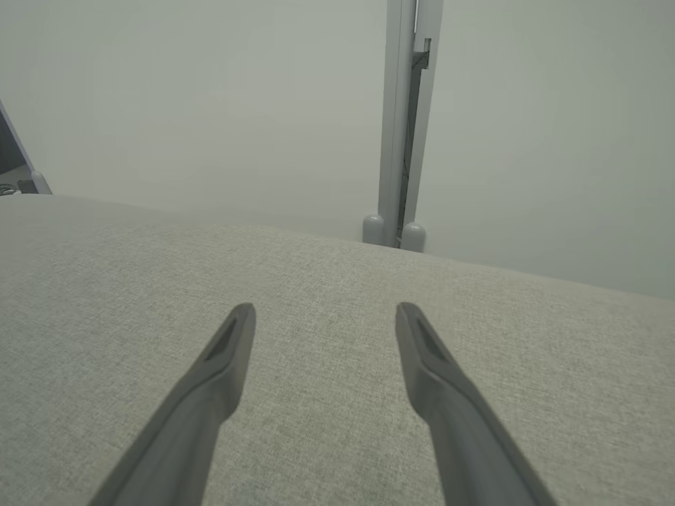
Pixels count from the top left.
How far apart are the surface at column 626, row 256 and the grey post at column 398, row 139 in real space, point to point? Tell me briefly.

Estimated: 37.2cm.

Depth to the grey post at column 398, row 139, please. Tell me briefly.

I'd estimate 56.8cm.

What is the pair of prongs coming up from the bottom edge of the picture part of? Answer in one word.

Gripper

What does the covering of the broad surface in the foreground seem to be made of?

Woven fabric or felt

What's the depth of the surface at column 209, row 164 in this frame? Tell me briefly.

About 71.9cm.

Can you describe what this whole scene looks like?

Two grey gripper fingers reach in from the bottom over a broad, speckled greyish surface that looks empty. Behind it are plain pale panels, with upright grey posts and a narrow gap between them near the middle. A bit of dark clutter shows at the far left edge.

